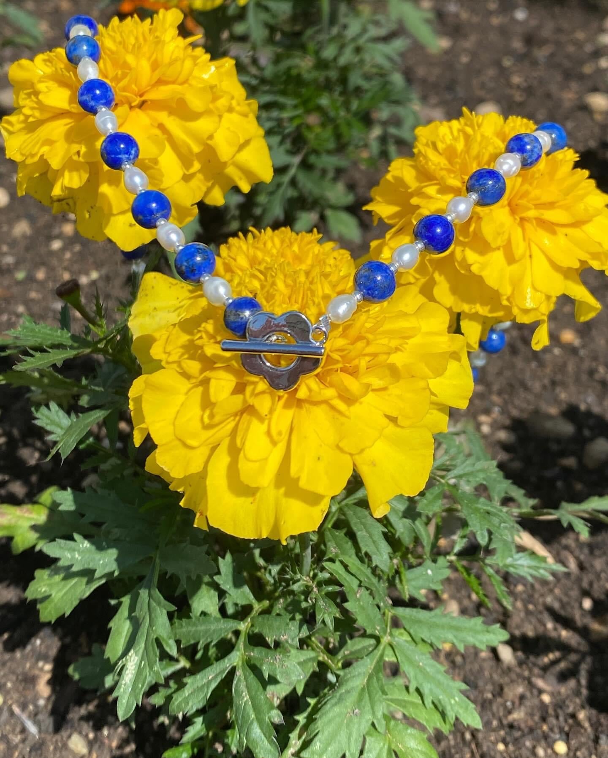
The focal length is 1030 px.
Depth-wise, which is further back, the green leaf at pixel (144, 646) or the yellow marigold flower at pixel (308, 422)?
the green leaf
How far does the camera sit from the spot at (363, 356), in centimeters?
21.9 centimeters
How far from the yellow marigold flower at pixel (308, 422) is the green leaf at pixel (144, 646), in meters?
0.085 meters
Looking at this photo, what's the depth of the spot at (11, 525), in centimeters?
30.8 centimeters
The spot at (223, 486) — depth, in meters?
0.216 meters
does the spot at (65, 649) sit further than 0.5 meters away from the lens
no
